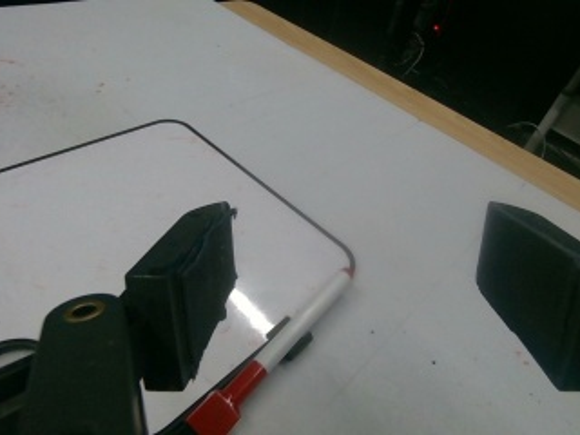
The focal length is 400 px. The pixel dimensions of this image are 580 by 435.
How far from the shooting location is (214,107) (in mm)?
364

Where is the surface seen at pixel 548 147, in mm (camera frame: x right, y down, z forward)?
(1031, -279, 1478)

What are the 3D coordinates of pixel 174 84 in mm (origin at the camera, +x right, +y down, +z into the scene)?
(-108, -126, 383)

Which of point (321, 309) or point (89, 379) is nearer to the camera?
point (89, 379)

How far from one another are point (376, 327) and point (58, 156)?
242 millimetres

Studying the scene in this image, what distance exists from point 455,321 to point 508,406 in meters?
0.052

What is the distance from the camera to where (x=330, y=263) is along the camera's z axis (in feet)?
0.814

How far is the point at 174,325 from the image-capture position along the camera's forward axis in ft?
0.231

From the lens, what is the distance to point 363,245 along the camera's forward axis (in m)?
0.266

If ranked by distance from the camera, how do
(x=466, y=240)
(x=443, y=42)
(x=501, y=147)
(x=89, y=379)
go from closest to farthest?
(x=89, y=379), (x=466, y=240), (x=501, y=147), (x=443, y=42)

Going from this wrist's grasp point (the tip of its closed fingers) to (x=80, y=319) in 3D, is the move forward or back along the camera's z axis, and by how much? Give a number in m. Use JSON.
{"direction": "back", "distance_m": 0.044}

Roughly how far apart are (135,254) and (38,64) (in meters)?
0.251

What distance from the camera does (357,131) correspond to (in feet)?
1.217

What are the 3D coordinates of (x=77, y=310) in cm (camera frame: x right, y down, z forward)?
(-3.6, 1.6, 7.0)

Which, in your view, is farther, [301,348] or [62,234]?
[62,234]

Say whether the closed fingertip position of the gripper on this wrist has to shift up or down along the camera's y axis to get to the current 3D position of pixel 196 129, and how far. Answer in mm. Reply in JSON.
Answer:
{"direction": "up", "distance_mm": 80}

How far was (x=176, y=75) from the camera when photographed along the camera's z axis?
0.396 meters

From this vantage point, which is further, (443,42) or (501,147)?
(443,42)

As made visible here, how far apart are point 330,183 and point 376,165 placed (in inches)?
2.10

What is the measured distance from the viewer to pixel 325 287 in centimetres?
22.7

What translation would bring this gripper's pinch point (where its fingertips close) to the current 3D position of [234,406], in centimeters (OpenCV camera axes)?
(-4.3, 7.6, 6.3)

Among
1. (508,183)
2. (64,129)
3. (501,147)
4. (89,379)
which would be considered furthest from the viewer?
(501,147)

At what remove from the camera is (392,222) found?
28.7cm

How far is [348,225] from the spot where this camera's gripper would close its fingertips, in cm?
16.8

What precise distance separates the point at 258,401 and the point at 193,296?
132 millimetres

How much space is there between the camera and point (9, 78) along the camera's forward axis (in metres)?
0.351

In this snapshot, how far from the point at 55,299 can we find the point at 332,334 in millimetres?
143
